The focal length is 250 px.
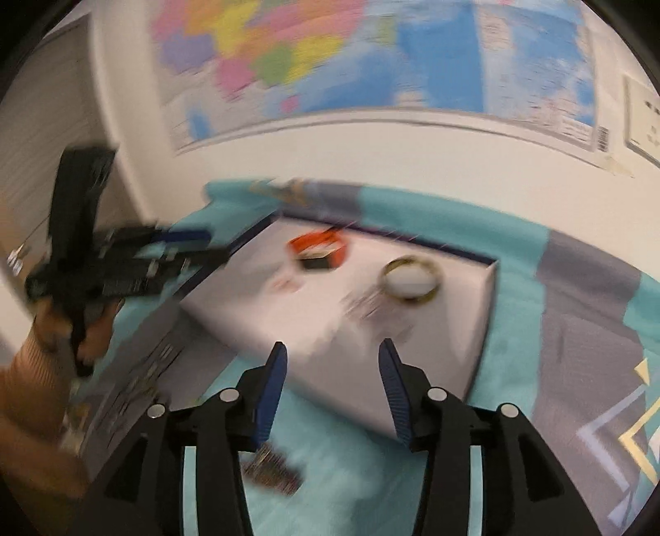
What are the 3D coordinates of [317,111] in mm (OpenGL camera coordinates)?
(-20, 248, -297)

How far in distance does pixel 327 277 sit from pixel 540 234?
25.6cm

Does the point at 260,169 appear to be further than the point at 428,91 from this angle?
Yes

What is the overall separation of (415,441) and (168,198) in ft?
3.585

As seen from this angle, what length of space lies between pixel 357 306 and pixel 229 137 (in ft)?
1.457

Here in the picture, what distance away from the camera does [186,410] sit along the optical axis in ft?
0.226

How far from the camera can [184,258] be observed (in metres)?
0.159

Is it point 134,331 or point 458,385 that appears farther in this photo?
point 134,331

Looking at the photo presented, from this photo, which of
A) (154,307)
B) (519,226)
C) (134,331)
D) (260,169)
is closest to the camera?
(519,226)

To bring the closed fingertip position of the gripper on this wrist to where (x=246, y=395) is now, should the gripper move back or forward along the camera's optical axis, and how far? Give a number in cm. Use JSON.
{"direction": "back", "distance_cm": 5.1}

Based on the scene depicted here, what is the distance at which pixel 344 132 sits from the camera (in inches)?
11.90

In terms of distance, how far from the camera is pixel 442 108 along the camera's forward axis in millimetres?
211

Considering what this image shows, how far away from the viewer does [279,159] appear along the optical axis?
39.7cm

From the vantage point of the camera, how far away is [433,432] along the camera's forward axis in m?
0.061

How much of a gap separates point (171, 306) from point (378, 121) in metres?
0.355

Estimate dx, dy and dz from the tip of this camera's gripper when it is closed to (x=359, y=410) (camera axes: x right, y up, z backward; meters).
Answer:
(0.019, -0.052, -0.036)

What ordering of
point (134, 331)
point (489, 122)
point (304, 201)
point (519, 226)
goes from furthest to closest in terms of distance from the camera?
point (304, 201), point (134, 331), point (519, 226), point (489, 122)

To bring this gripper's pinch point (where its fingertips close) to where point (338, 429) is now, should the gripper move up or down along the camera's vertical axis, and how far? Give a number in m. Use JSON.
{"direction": "down", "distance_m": 0.064}

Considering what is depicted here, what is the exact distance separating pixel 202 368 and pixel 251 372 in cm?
15.8

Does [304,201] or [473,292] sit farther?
[304,201]

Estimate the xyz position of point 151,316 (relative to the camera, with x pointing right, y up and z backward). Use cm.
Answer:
(-24.1, -4.2, -27.5)

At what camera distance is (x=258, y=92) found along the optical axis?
0.318 m

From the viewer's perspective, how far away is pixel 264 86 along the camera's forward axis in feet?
0.999

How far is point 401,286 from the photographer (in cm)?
24.2

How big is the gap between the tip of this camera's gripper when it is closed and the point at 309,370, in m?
0.076

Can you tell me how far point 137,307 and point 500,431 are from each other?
41.9 centimetres

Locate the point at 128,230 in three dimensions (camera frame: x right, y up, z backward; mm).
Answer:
(-184, 51, -172)
